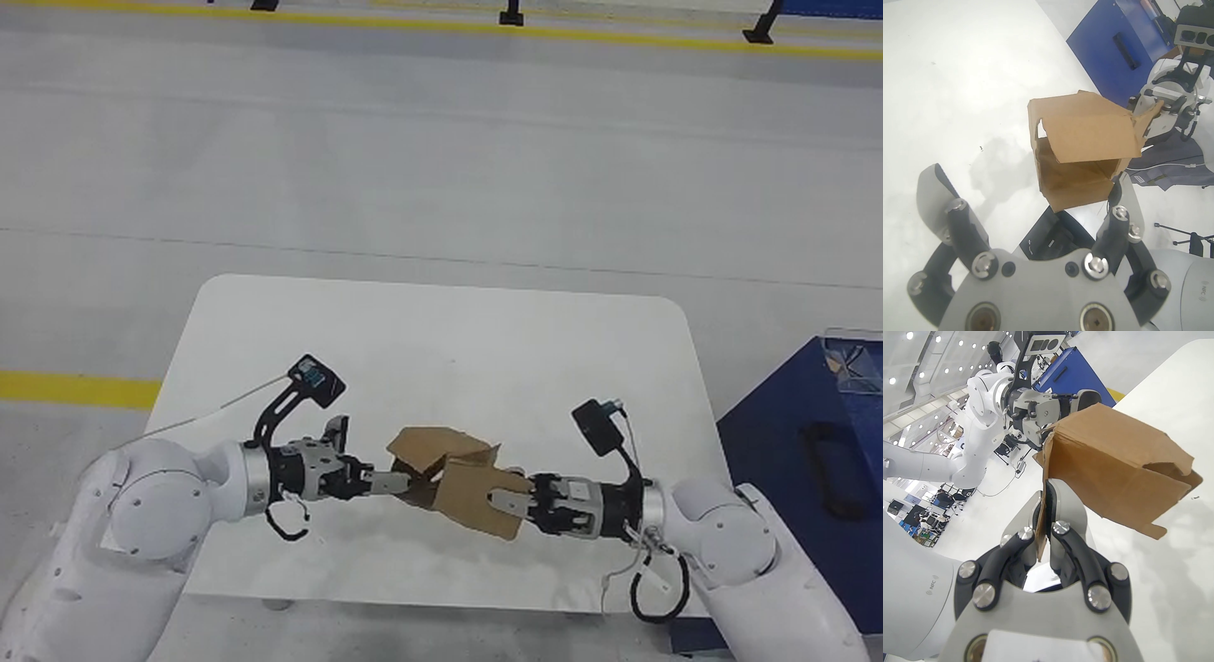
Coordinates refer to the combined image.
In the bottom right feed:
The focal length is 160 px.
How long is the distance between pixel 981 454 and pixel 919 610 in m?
0.361

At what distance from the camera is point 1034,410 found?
9.27 inches

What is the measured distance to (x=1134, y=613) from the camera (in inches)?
10.02

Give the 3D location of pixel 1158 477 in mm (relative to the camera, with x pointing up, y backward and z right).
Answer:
(13, -115, 79)

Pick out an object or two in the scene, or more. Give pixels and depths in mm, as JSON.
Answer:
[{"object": "carton", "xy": [1114, 471], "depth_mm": 122}]

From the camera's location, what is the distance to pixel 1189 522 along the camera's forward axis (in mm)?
265

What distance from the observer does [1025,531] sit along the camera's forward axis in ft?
0.275

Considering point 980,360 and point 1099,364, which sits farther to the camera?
point 980,360

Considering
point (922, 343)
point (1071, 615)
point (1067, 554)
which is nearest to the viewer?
point (1071, 615)

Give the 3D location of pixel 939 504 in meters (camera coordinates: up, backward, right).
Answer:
(-0.224, -4.328, -3.168)

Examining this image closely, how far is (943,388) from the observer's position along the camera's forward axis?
5098mm

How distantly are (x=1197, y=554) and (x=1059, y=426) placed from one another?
0.909ft

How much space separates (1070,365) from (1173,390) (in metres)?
1.038

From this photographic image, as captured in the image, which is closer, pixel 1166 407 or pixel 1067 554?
pixel 1067 554

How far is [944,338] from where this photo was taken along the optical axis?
3.813m

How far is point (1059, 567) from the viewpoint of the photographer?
0.090 metres

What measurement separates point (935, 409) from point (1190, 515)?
272.76 inches

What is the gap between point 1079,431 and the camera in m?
0.131
